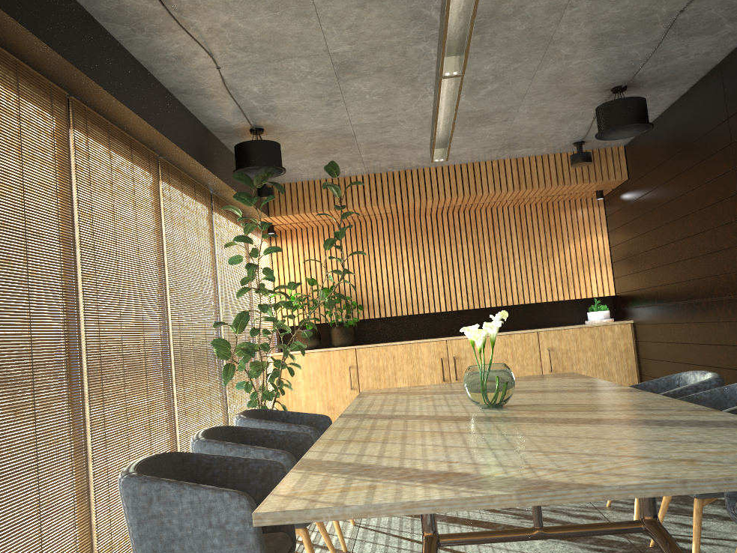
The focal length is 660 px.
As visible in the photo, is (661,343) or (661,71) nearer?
(661,71)

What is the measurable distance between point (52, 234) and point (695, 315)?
6.04m

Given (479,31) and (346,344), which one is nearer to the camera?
(479,31)

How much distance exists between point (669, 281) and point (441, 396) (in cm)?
408

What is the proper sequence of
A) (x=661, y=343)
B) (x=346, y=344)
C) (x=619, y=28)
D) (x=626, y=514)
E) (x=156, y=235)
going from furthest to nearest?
1. (x=346, y=344)
2. (x=661, y=343)
3. (x=156, y=235)
4. (x=619, y=28)
5. (x=626, y=514)

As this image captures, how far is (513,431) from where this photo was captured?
289 cm

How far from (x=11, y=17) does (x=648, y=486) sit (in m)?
3.35

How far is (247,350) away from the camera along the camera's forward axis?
20.9 ft

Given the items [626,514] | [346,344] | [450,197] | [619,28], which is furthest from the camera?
[346,344]

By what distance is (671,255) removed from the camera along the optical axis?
7332 mm

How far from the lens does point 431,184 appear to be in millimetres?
8846

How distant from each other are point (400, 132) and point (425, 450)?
4.92 m

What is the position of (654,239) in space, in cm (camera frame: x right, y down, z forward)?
(334, -43, 780)

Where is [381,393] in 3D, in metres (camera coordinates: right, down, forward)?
(0.10, 0.94, 5.30)

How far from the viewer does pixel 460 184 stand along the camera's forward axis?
8.60m

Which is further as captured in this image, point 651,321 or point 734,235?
point 651,321

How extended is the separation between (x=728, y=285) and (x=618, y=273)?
3142 millimetres

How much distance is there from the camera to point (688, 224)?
681 cm

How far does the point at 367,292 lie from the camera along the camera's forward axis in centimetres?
992

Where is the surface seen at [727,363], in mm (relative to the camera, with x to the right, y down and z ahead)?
(3364, 819, 6250)

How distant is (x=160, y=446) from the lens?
503cm

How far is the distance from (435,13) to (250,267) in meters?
3.14

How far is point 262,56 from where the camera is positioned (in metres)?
4.86
